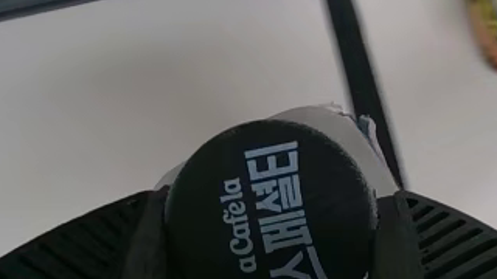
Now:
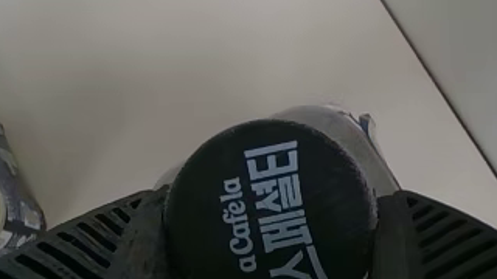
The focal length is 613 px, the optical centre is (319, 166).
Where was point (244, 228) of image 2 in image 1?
moved
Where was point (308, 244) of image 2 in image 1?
moved
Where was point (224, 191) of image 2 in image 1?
moved
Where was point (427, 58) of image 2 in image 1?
out of view
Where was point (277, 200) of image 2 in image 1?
moved
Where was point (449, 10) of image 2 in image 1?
out of view
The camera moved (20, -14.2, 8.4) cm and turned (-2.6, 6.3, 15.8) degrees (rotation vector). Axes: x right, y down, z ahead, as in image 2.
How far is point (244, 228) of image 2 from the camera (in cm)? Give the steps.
In image 1: it moved, so can't triangulate
Depth ≈ 10.6 cm
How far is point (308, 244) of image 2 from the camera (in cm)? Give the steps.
In image 1: it moved, so can't triangulate
Depth ≈ 10.6 cm
